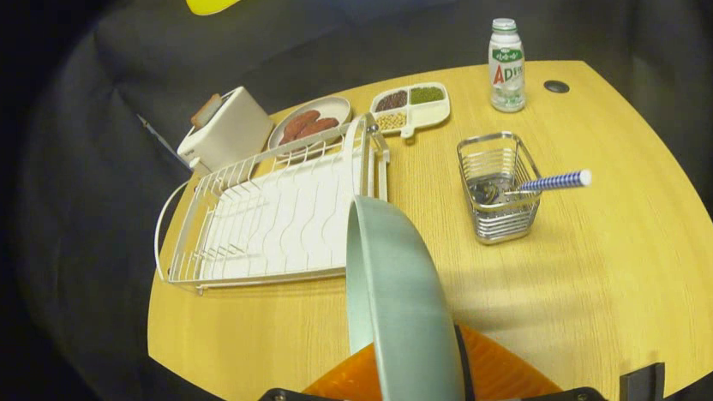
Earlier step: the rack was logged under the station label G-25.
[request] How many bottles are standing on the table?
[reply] There is one bottle on the table.
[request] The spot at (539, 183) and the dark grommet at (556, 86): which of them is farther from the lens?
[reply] the dark grommet
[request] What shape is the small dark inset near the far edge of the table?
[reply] It looks round or oval.
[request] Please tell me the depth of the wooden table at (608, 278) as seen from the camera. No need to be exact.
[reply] 20 centimeters
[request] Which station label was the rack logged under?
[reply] The rack was logged under station label G-25.
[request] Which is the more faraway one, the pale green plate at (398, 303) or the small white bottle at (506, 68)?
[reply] the small white bottle
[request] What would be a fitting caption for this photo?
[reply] Gripper holding a dish near a drying rack
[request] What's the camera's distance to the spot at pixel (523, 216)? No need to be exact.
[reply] 25 centimeters
